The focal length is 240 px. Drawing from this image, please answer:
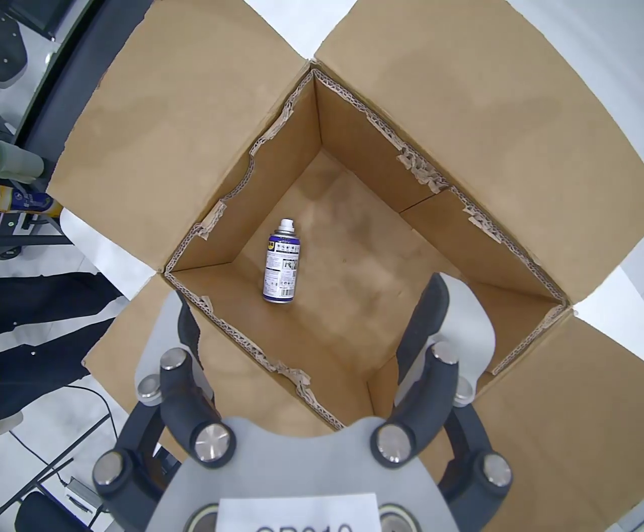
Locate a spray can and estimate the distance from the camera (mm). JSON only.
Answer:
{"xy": [279, 262], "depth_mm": 328}

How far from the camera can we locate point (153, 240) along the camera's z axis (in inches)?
8.95

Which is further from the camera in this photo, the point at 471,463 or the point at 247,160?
the point at 247,160

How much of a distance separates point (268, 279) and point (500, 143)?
283mm

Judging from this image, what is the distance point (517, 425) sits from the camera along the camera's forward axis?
0.598 ft

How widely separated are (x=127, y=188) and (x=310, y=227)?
0.724 ft

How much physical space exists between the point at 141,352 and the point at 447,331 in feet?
0.859

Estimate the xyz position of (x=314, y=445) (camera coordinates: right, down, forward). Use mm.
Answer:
(0, 42, 57)

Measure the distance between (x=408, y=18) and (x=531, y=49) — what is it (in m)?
0.098

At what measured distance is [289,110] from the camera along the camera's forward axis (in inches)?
8.35

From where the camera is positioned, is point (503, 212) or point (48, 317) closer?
point (503, 212)

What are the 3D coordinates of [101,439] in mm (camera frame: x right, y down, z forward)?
(-1022, 831, 1125)

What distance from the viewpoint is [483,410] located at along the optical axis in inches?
7.91

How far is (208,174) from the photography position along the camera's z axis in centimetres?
21.6

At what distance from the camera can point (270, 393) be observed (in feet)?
0.754

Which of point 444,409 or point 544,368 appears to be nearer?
point 444,409

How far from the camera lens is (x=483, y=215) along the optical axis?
199mm

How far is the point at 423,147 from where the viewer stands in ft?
0.631

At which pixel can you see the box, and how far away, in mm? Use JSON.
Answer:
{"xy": [282, 180], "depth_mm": 318}
